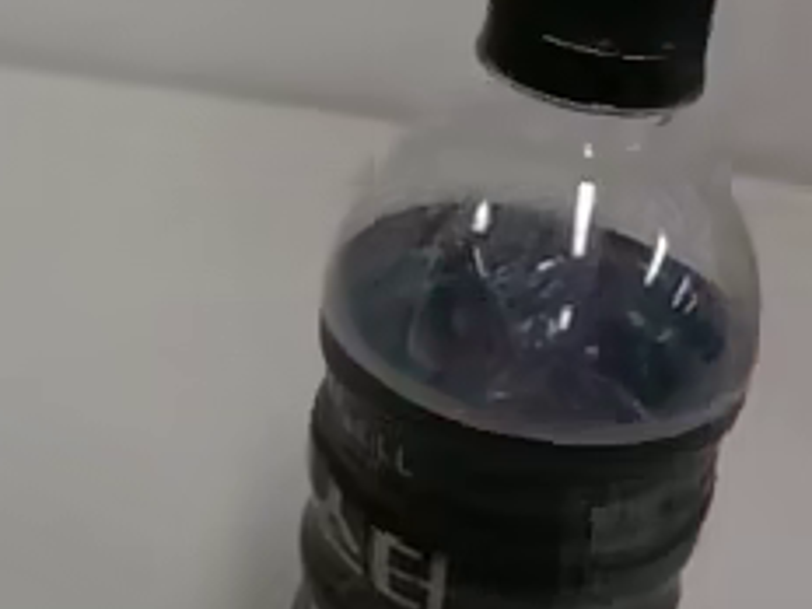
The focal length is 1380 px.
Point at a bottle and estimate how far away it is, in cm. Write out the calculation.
Pixel: (519, 477)
Endpoints: (321, 333), (715, 457)
Size in the image = sqrt((715 - 321)^2 + (457 - 333)^2) = 413 px
Real size: about 6.4 cm
Depth = focal length * real size / size in the image = 1380 * 6.4 / 413 = 21.4 cm
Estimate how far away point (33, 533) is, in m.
0.329
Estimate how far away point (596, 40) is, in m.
0.186
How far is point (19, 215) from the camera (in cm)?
45.3
